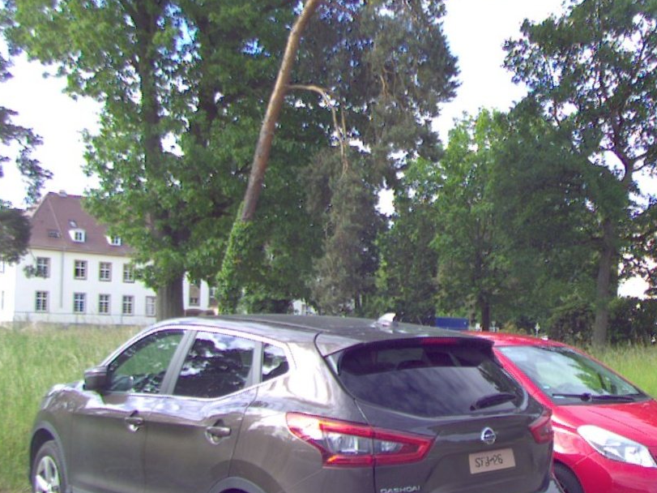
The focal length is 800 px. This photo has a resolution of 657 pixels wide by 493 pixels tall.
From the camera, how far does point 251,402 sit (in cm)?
401

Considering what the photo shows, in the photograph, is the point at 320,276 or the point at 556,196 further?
the point at 556,196

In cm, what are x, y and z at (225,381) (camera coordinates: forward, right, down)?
(457, -58, 74)

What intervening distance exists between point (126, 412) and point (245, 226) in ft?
79.8

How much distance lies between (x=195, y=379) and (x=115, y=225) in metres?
29.5

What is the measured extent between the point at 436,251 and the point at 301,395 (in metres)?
55.0

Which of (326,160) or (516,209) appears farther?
(516,209)

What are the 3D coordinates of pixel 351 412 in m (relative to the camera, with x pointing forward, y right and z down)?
(3.55, 0.11, 0.71)

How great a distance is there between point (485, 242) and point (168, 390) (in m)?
54.8

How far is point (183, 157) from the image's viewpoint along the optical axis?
29605 mm

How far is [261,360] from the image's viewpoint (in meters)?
4.04

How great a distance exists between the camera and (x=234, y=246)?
29.1m

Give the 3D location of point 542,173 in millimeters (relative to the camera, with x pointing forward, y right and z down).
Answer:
(34626, 9284, -3059)

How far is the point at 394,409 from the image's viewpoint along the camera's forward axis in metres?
3.53

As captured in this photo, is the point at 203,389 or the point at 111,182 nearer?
the point at 203,389

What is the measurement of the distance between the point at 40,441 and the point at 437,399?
11.6 ft

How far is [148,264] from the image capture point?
31439mm

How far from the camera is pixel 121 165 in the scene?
107ft

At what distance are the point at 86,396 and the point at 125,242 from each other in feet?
91.5

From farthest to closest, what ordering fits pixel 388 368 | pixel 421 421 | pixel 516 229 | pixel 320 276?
1. pixel 516 229
2. pixel 320 276
3. pixel 388 368
4. pixel 421 421

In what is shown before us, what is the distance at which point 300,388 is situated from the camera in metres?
3.84

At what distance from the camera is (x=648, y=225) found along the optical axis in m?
38.6

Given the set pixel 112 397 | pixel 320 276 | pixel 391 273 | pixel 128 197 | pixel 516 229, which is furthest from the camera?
pixel 391 273
